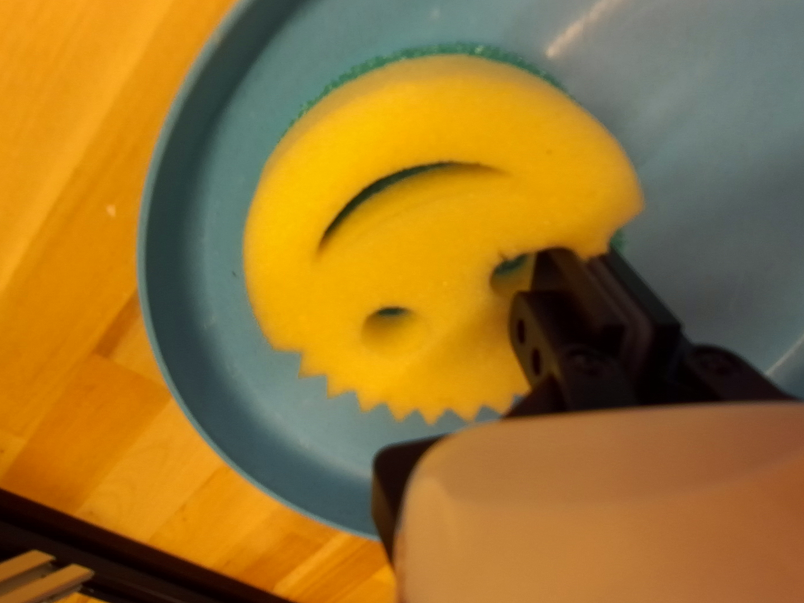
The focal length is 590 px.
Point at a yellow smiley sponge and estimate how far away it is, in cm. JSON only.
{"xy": [445, 170], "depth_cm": 14.0}
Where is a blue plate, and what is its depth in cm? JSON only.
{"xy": [724, 82], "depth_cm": 16.7}
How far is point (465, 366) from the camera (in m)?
0.169
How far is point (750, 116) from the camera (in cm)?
17.2
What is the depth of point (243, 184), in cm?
17.8
